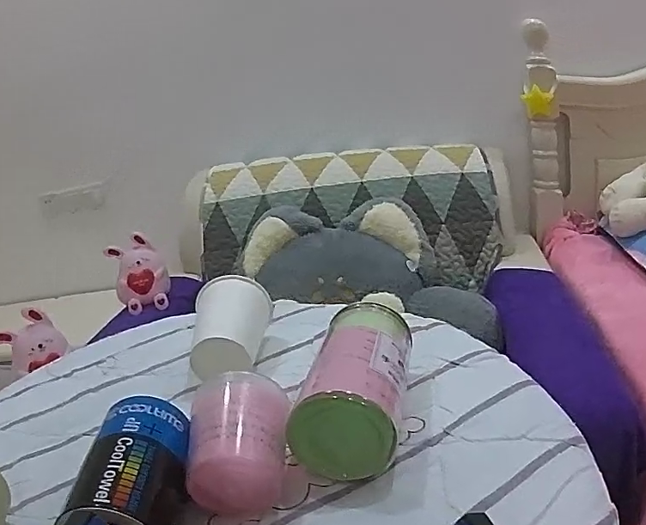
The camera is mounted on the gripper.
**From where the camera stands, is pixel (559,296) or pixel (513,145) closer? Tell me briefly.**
Going with pixel (559,296).

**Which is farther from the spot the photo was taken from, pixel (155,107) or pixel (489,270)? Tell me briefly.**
The more distant is pixel (155,107).

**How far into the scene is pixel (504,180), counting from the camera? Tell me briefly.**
3.7ft.

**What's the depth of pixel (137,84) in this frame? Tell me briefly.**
Close to 4.3ft.

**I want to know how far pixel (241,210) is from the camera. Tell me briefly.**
Close to 3.9ft.

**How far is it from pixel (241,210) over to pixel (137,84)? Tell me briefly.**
Looks like 1.6ft.

